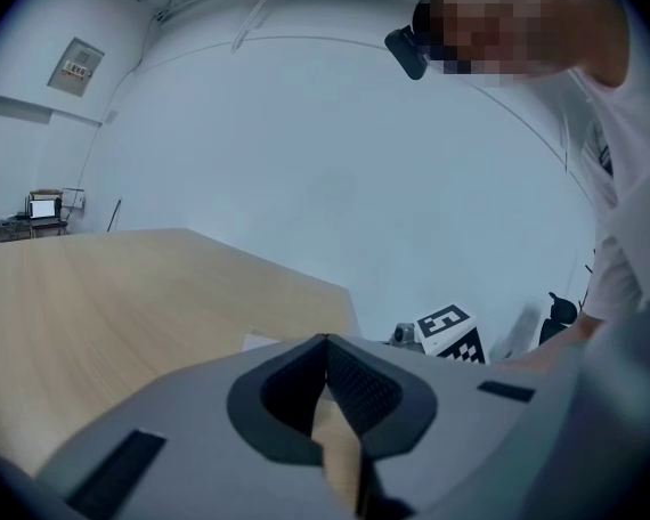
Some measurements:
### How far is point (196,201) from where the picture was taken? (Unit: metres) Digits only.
0.801

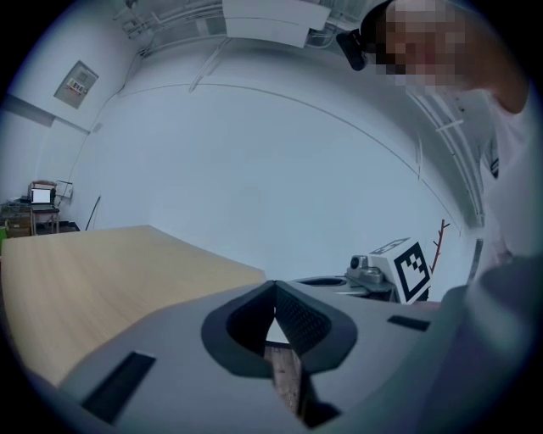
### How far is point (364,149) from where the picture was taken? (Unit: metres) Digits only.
0.851

